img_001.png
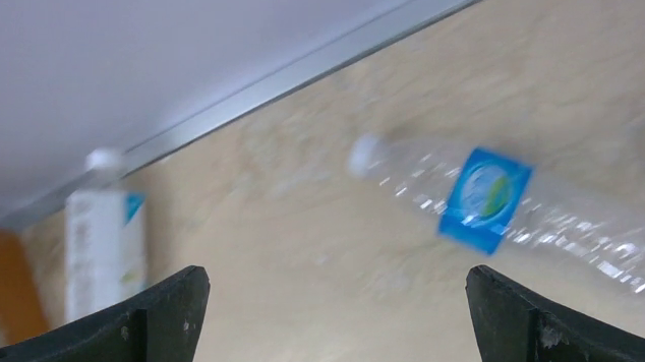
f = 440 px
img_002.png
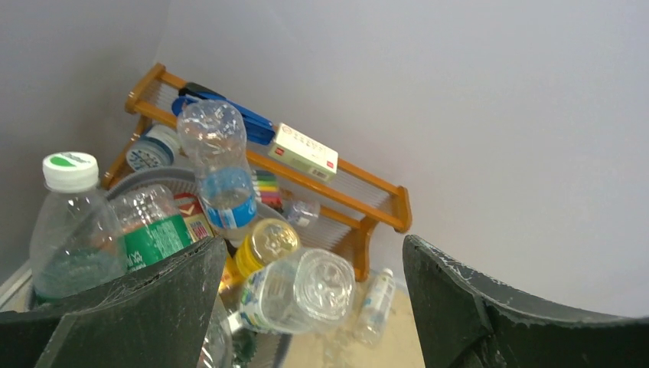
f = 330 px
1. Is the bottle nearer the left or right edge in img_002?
Left
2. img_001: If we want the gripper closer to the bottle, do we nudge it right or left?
Right
